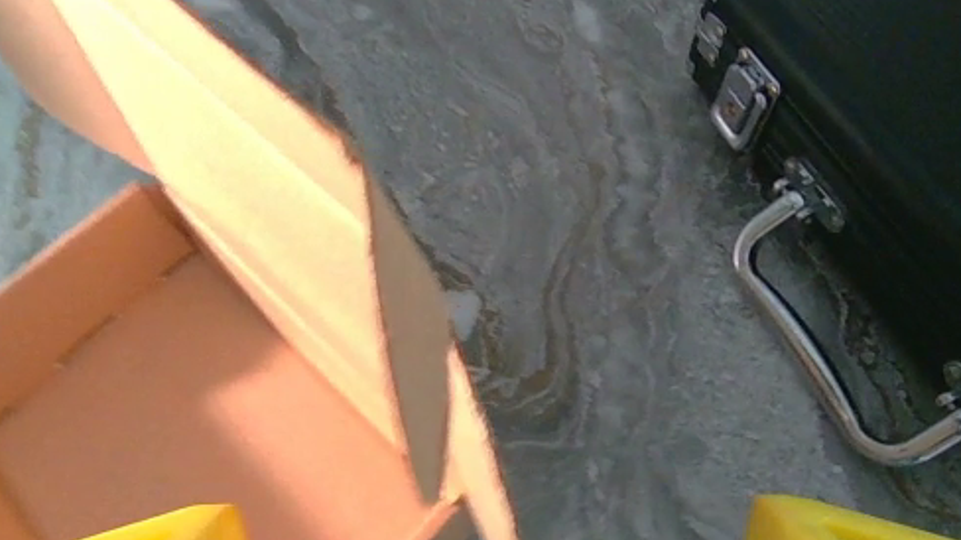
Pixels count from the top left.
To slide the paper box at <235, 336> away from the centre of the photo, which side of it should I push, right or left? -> right
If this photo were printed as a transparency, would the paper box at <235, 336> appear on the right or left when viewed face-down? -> right
